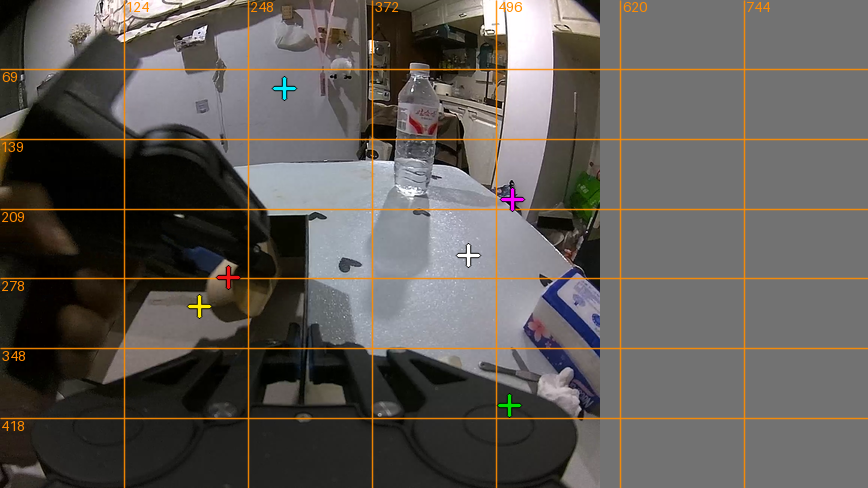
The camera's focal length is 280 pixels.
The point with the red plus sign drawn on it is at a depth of 174 mm.
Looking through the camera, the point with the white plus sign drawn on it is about 299 mm away.
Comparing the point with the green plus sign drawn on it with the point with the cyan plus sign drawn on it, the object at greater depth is the point with the cyan plus sign drawn on it.
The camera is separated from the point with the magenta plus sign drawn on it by 1312 mm.
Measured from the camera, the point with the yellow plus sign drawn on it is 245 mm away.
